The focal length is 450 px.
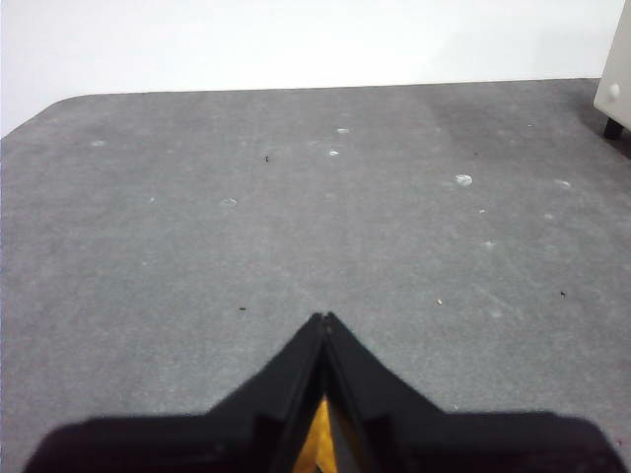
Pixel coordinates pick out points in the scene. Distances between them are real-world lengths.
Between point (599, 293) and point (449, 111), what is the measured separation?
373 mm

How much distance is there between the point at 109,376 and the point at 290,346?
0.649 ft

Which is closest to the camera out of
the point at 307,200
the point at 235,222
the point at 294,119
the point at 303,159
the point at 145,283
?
the point at 145,283

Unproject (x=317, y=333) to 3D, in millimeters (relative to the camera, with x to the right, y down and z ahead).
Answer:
(-1, 24, 113)

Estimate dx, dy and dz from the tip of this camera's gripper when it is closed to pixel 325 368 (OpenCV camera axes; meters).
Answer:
(0.000, 0.003, -0.013)

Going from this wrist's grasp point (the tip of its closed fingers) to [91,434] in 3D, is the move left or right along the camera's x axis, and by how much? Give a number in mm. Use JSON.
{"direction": "left", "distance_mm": 29}

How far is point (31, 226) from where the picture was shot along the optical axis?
393mm

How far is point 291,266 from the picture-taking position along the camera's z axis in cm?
33.9

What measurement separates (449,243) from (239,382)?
0.198 m

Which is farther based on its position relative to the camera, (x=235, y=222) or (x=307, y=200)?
(x=307, y=200)

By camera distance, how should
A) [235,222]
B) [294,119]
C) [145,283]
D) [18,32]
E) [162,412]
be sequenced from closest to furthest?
[162,412]
[145,283]
[235,222]
[294,119]
[18,32]

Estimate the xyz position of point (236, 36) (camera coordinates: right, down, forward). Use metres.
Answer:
(-0.131, -0.303, 0.680)

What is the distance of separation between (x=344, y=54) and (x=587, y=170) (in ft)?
1.324

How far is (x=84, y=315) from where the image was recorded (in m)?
0.300

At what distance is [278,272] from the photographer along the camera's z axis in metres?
0.333

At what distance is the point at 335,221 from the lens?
1.276 feet

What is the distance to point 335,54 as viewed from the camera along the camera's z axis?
702 mm

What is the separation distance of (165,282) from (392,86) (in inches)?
20.90

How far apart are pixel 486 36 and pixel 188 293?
0.623m

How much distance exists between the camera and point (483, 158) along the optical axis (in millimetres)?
488

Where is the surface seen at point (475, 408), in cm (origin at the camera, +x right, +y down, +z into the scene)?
(8.1, 9.0, 23.7)

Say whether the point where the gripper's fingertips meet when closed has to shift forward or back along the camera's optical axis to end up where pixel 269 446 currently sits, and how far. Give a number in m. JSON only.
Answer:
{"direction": "back", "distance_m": 0.060}

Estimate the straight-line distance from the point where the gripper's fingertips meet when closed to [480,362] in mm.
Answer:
171

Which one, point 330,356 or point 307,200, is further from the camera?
point 307,200

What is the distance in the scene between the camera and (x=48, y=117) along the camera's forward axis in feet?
2.062

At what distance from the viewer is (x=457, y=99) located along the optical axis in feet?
2.163

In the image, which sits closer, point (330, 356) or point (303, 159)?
point (330, 356)
